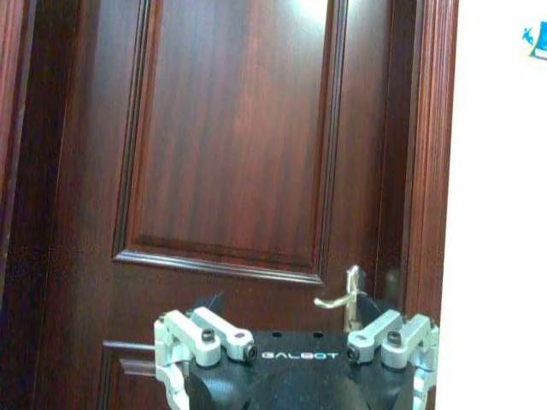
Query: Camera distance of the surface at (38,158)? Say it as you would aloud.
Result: eighteen inches
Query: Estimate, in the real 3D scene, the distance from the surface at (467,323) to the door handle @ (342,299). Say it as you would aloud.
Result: nine inches
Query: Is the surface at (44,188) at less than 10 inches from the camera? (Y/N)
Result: N
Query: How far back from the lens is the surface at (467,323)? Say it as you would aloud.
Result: twenty inches
